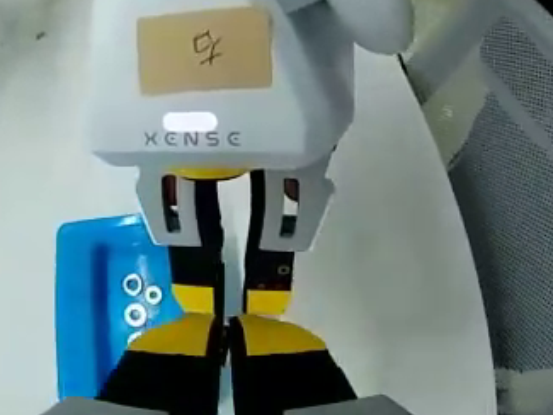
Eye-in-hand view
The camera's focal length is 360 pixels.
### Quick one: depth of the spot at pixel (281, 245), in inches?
6.3

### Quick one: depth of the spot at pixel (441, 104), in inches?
14.4

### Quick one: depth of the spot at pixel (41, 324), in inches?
10.9

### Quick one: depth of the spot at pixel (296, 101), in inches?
2.6

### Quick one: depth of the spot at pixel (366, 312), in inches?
11.3

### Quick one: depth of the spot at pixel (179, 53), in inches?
2.4

